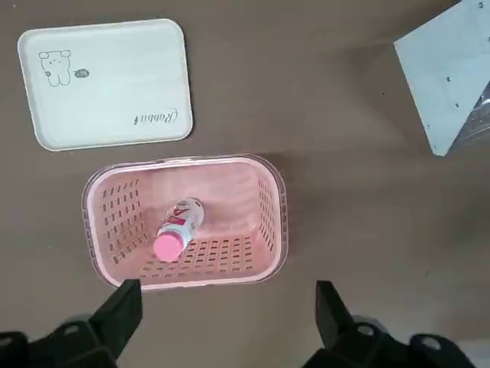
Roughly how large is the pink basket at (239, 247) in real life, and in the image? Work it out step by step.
Actual size ≈ 29.7 cm
Opposite edges: (86, 230), (286, 215)
Size in the image = √((286 − 86)² + (230 − 215)²) = 201 px
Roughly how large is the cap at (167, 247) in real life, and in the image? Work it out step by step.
Actual size ≈ 4.1 cm
Opposite edges: (160, 258), (177, 233)
Size in the image = √((177 − 160)² + (258 − 233)²) = 30 px
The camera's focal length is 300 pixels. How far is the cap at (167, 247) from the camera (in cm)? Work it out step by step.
Distance from the camera = focal length × actual size / size in the image = 300 × 4.1 / 30 = 41.0 cm
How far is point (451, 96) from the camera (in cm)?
48.2
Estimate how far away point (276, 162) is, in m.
0.599
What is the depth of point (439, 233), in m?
0.629
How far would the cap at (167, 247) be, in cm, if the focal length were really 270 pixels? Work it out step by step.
Distance from the camera = focal length × actual size / size in the image = 270 × 4.1 / 30 = 36.9 cm
